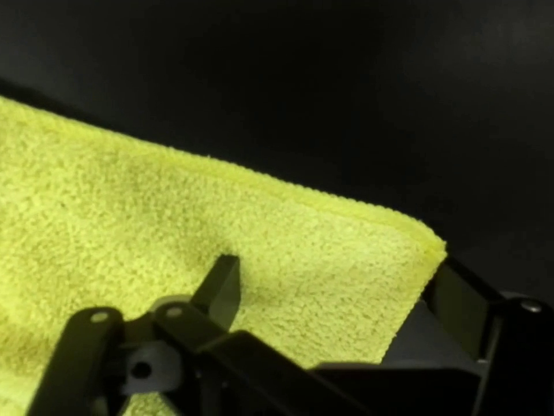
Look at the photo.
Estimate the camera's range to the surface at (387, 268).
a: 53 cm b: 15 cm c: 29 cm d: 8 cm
b: 15 cm

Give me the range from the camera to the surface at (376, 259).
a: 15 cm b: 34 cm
a: 15 cm

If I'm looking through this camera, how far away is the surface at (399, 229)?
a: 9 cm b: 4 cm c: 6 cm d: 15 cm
d: 15 cm

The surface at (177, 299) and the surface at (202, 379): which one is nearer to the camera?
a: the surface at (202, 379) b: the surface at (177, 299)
a: the surface at (202, 379)

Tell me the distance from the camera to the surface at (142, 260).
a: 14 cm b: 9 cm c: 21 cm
a: 14 cm

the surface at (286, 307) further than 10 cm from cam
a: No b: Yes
b: Yes

